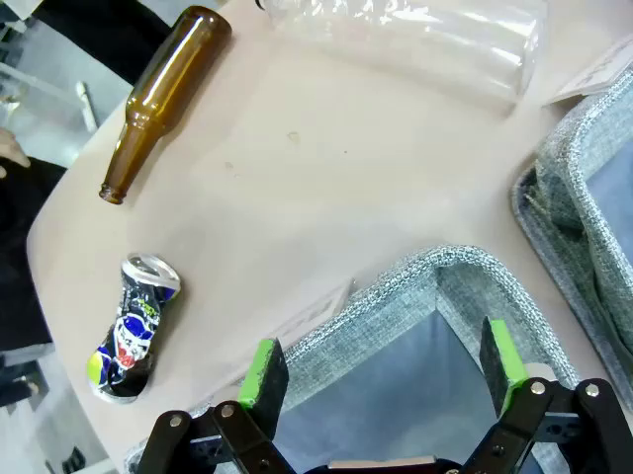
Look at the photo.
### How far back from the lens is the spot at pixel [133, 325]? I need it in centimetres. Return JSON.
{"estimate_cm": 25.3}

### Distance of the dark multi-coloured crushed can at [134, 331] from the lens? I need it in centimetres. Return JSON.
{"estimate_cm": 25.2}

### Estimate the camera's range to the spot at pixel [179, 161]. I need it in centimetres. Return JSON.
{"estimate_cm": 30.5}

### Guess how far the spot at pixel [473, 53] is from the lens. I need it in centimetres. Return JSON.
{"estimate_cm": 23.7}

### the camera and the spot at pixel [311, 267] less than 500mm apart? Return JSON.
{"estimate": true}

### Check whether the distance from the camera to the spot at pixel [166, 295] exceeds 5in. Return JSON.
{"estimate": true}

